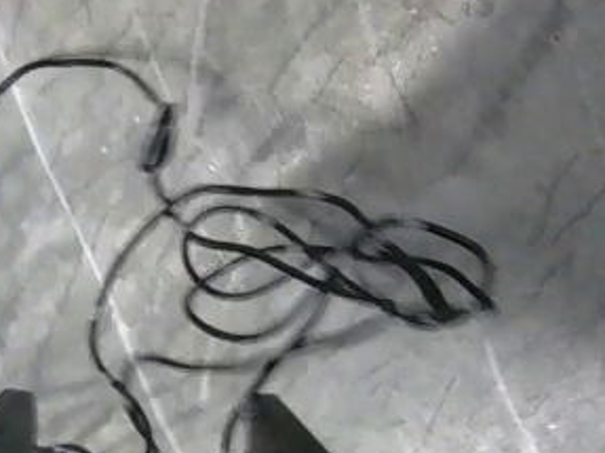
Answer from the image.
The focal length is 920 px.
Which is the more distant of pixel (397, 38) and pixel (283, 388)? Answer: pixel (283, 388)
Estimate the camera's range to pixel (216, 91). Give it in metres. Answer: 0.169 meters
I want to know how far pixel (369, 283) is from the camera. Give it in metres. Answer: 0.171 meters
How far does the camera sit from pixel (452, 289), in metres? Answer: 0.166 meters
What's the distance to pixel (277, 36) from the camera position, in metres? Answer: 0.162 meters
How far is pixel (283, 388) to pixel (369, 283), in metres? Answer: 0.032 meters
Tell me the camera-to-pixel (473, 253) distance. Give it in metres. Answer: 0.162 meters
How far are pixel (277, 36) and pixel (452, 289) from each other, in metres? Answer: 0.054 meters
